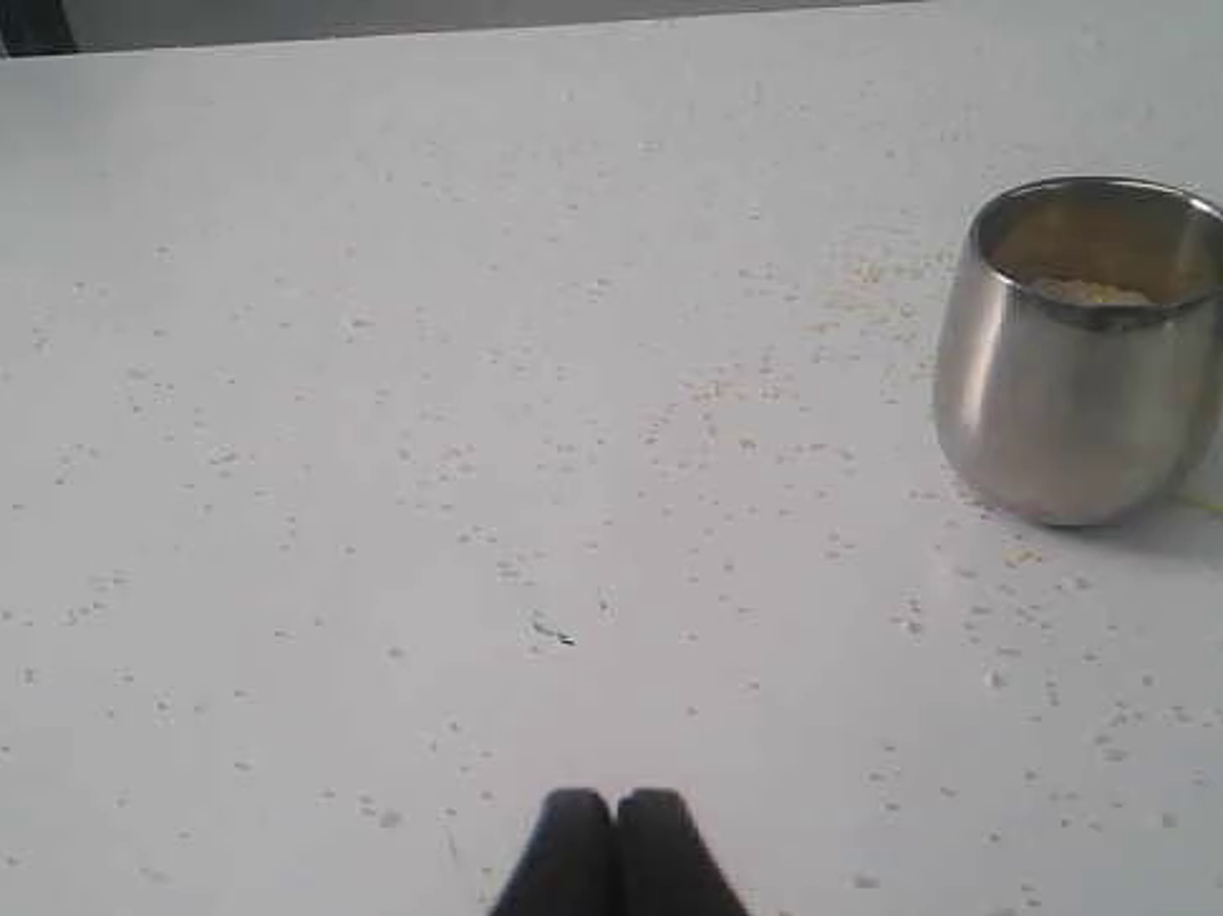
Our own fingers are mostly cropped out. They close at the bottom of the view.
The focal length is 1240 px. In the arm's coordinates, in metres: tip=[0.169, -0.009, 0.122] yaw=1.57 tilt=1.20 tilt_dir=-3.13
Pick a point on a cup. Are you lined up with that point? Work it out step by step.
Cup: pixel (1093, 316)
Going straight down, the gripper lands: below the image
Offset right in the image ≈ 0.115 m
Offset up in the image ≈ 0.191 m
Image right, in the arm's axes = (cos(yaw), sin(yaw)) = (cos(1.57), sin(1.57)) = (0.001, 1.000)
Image up, in the arm's axes = (-sin(yaw), cos(yaw)) = (-1.000, 0.001)
Move = offset right × image right + offset up × image up = 0.115 × (0.001, 1.000) + 0.191 × (-1.000, 0.001) = (-0.191, 0.115) m
New position = tip + move = (0.169, -0.009) + (-0.191, 0.115) = (-0.022, 0.106) m
Distance to move = √((-0.191)² + 0.115²) = 0.223 m
Lined up (within 0.02 m)? 0.223 ≥ 0.02, so no
